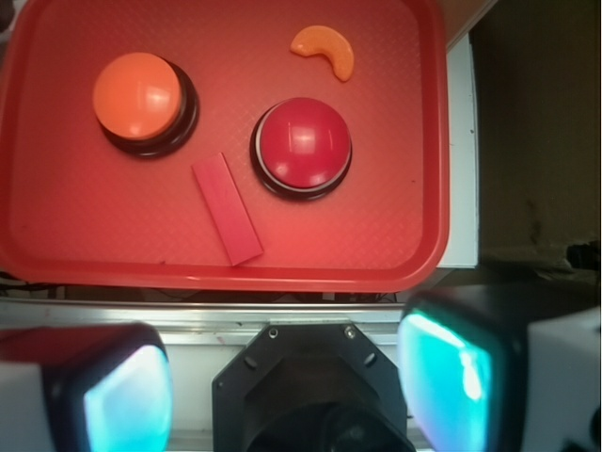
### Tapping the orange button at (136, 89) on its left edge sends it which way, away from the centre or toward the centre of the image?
toward the centre

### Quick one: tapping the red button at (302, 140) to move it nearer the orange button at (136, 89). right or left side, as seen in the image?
right

